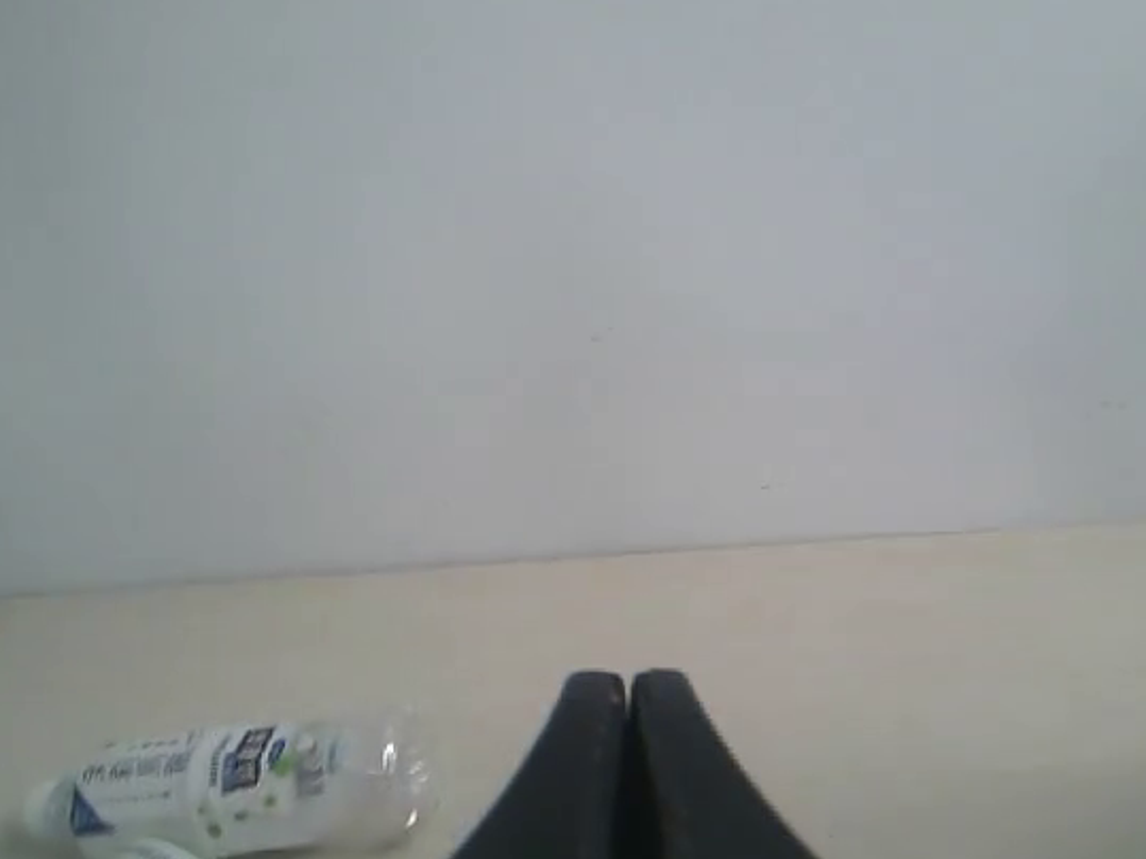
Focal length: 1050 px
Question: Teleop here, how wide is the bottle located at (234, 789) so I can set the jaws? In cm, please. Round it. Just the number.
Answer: 6

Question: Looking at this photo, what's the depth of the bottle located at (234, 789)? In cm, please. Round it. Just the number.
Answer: 50

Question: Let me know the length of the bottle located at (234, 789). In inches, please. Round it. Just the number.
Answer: 8

